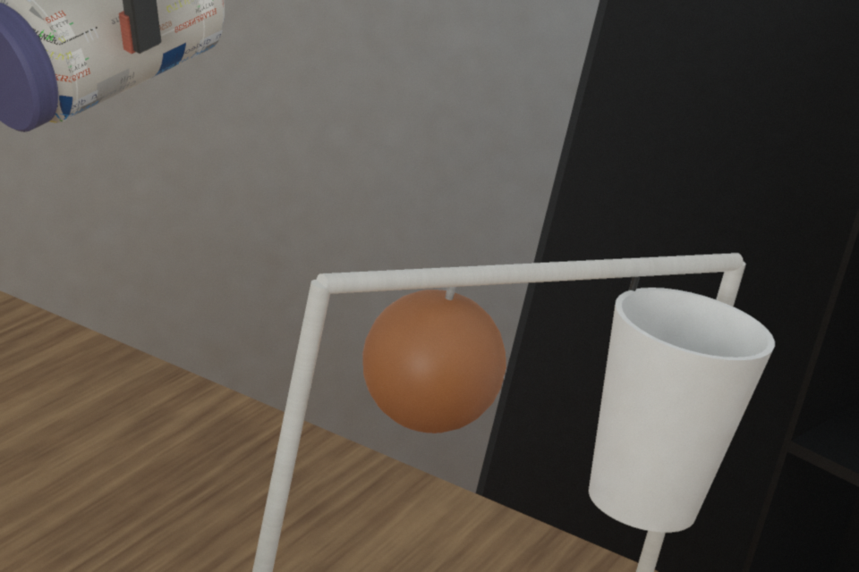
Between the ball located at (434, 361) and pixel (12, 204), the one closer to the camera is the ball located at (434, 361).
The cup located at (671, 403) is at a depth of 0.9 m.
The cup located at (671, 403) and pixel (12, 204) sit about 2.2 m from each other.
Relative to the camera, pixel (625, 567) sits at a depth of 1.3 m.
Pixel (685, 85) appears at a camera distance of 1.9 m.
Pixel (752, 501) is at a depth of 2.2 m.
